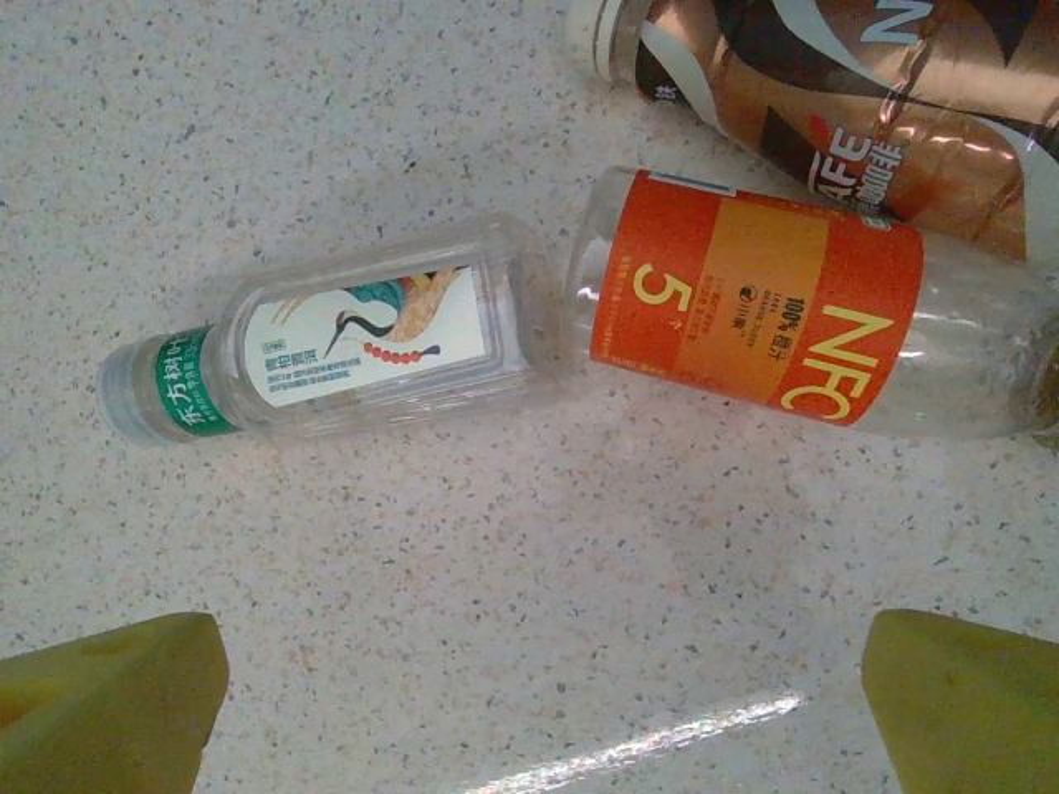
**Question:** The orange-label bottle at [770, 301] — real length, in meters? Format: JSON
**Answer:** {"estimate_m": 0.075}

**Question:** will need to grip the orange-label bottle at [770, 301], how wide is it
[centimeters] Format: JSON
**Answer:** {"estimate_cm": 5.3}

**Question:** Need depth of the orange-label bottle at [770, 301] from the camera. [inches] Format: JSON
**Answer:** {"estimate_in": 6.4}

